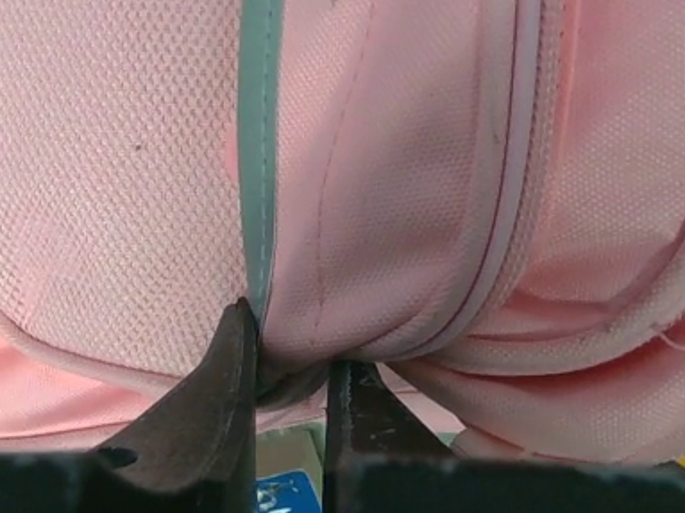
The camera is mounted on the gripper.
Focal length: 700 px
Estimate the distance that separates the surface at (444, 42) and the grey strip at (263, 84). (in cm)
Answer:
2.8 cm.
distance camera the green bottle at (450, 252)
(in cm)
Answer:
I don't see any green bottle in this image.
